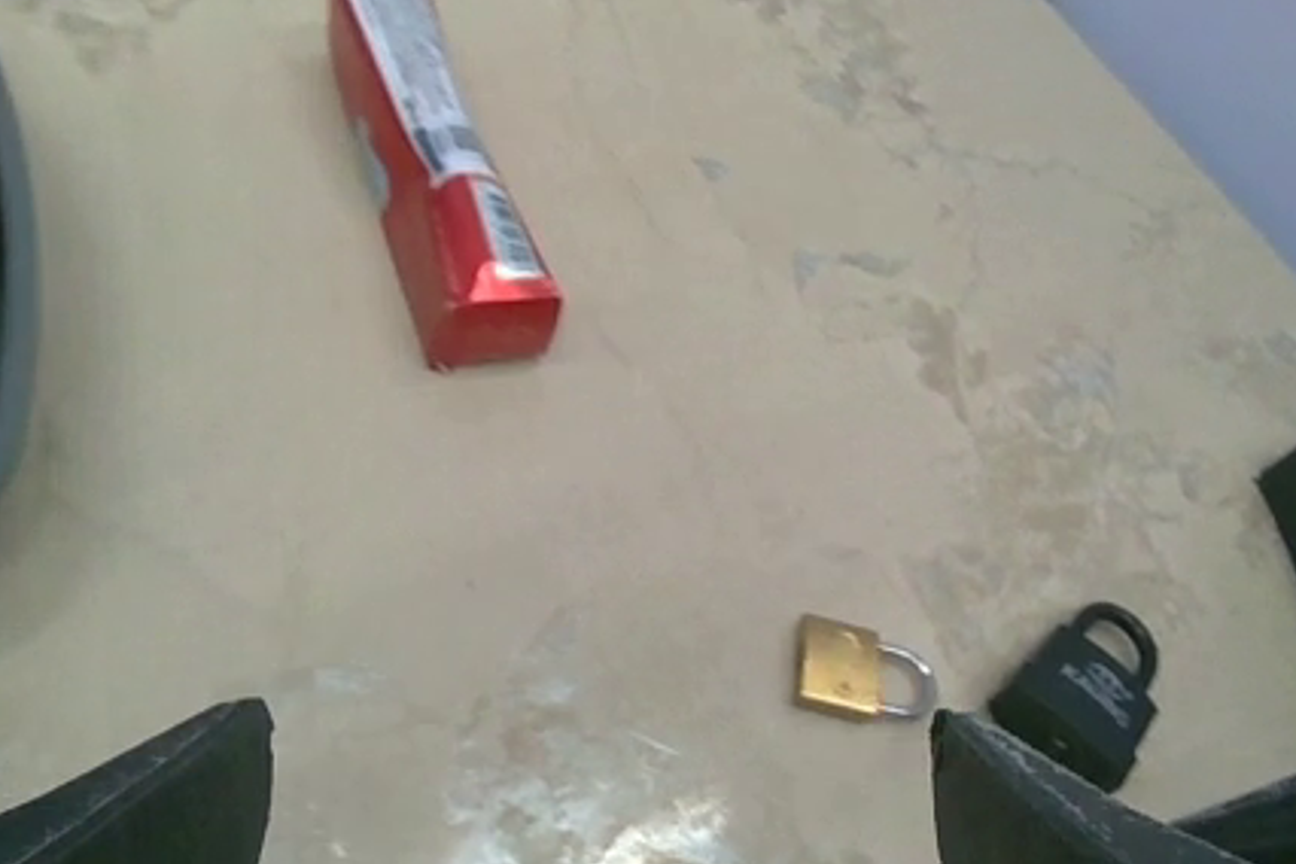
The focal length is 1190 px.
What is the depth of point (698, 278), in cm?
55.0
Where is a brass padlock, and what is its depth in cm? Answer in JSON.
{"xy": [841, 658], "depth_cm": 45.2}
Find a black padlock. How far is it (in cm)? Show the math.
Location: (1072, 704)
Endpoints: (1039, 653), (1150, 723)
Apparent size = sqrt((1150 - 1039)^2 + (723 - 653)^2) = 131 px
Physical size ≈ 5.2 cm
Depth = focal length * physical size / apparent size = 1190 * 5.2 / 131 = 47.2 cm
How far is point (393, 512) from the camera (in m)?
0.439
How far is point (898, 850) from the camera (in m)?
0.432
